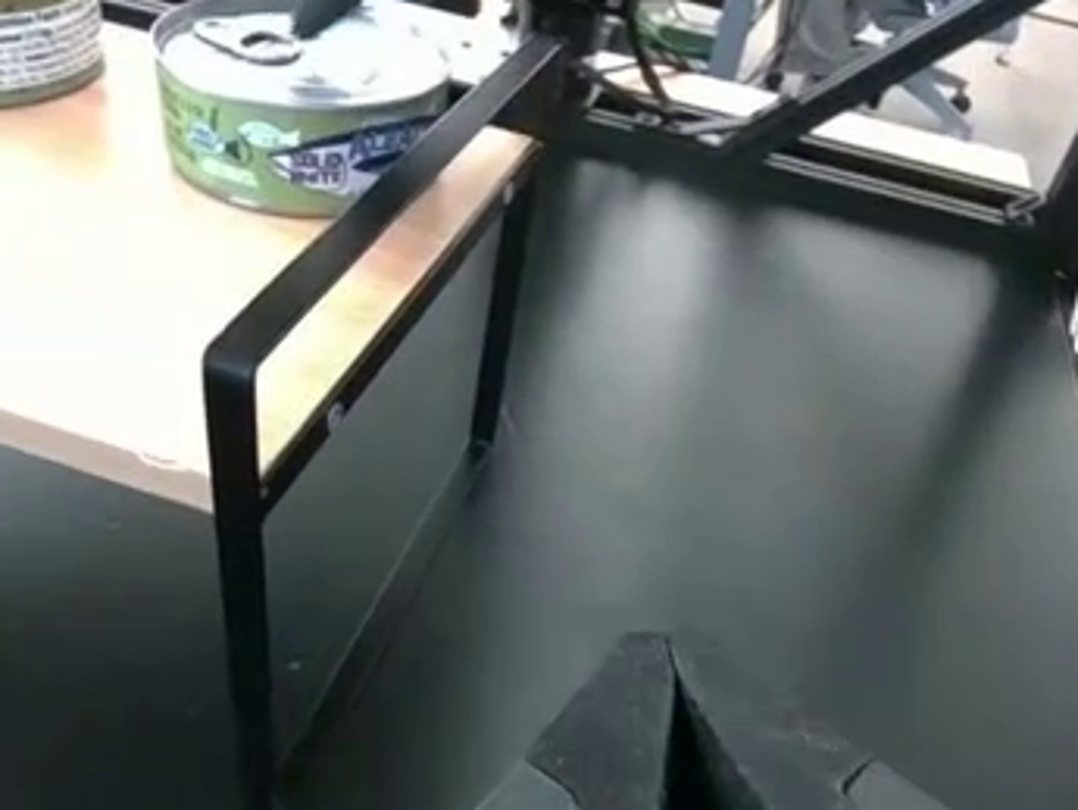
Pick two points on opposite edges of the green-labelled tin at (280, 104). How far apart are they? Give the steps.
Physical size ≈ 7.6 cm
Edges: (164, 104), (442, 104)
Apparent size = 442 − 164 = 278 px
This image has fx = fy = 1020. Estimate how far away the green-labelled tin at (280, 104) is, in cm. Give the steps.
Depth = focal length × physical size ÷ apparent size = 1020 × 7.6 ÷ 278 = 27.9 cm
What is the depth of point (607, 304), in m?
0.552
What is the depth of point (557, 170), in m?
0.658
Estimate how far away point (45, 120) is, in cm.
30.8
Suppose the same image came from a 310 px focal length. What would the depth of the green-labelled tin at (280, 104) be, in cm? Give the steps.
Depth = focal length × physical size ÷ apparent size = 310 × 7.6 ÷ 278 = 8.5 cm
